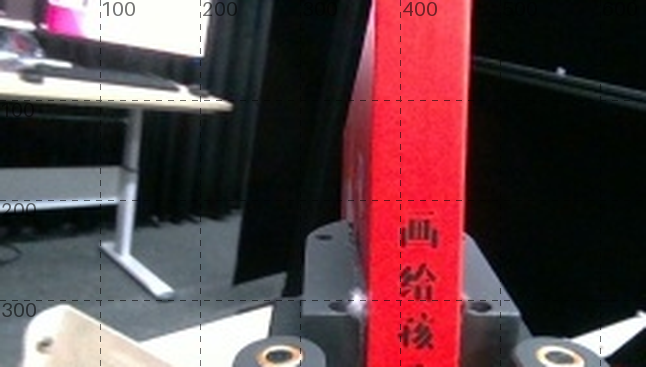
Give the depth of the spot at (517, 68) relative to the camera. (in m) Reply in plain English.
Close to 1.5 m.

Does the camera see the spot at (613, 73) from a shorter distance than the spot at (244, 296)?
Yes.

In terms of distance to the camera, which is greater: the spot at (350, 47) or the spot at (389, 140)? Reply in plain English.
I'd go with the spot at (350, 47).

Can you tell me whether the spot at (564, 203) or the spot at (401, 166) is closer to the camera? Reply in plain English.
The spot at (401, 166) is closer.

